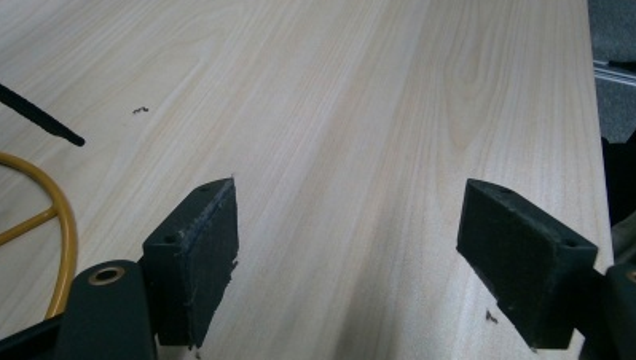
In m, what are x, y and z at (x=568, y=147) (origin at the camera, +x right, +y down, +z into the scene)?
(0.130, -0.017, 0.177)

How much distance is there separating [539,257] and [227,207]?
0.239ft

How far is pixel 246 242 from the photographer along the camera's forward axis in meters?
0.15

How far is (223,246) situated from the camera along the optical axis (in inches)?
3.50

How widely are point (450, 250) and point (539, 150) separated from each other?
7.8cm

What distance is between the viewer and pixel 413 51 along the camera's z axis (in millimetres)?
218

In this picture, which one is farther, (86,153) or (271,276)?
(86,153)

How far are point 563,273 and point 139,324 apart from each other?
0.08 m

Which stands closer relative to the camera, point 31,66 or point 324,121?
point 324,121

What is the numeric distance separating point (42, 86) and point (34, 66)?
0.02 metres

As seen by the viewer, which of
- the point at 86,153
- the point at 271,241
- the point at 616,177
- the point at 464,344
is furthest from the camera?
the point at 616,177

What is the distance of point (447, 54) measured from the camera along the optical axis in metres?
0.22

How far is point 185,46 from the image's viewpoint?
0.22 meters

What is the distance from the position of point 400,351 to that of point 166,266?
0.10 meters

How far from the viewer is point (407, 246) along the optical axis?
0.15 metres

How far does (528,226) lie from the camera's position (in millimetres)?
74

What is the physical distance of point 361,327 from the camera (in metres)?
0.13

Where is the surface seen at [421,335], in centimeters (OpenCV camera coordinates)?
(3.9, 5.9, 13.0)

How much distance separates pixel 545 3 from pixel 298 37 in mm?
180

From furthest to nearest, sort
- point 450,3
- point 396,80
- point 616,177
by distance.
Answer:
point 616,177, point 450,3, point 396,80

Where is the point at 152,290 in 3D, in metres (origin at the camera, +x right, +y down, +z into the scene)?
(-0.033, 0.022, 0.068)

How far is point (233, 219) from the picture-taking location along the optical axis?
0.10 meters

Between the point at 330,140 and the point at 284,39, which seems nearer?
the point at 330,140
